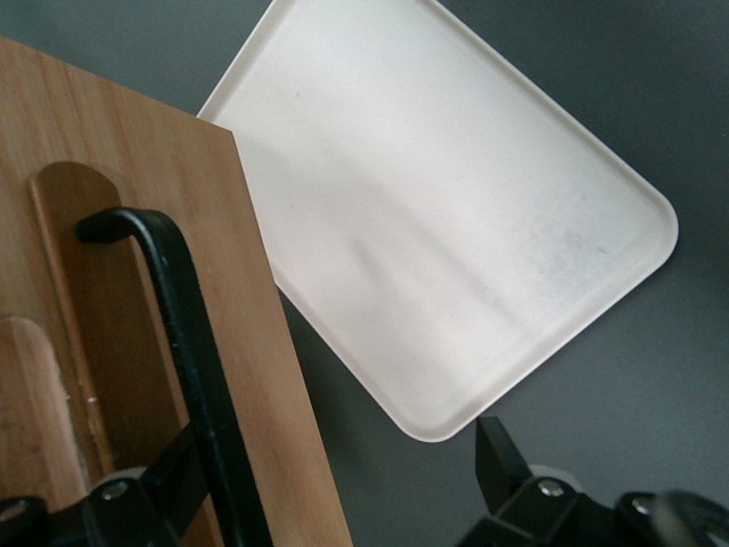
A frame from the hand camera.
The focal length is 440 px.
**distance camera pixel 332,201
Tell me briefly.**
The depth is 39.5 cm.

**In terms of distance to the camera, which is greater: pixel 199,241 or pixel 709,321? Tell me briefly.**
Pixel 709,321 is more distant.

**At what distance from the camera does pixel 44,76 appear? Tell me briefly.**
Roughly 15.2 cm from the viewpoint.

